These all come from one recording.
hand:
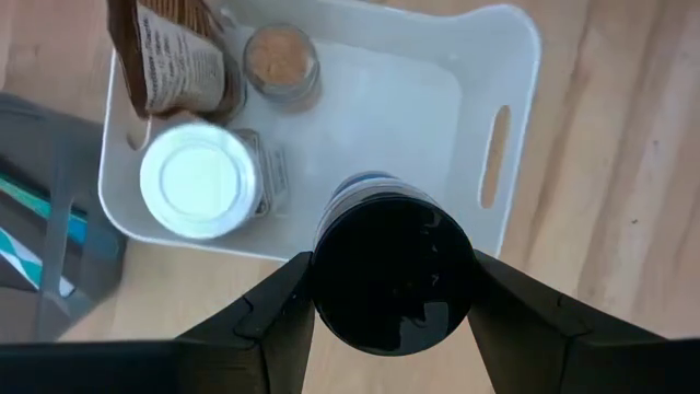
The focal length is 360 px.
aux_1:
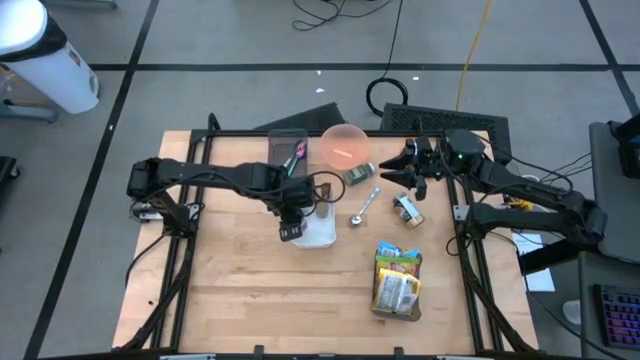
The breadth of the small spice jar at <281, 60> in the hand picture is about 0.037 meters.
